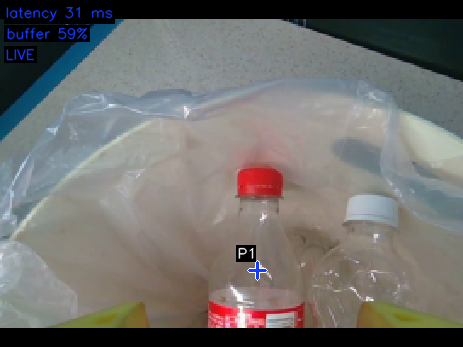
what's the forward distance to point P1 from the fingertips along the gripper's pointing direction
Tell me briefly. It's 8.7 cm.
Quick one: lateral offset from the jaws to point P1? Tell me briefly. Probably 0.4 cm right.
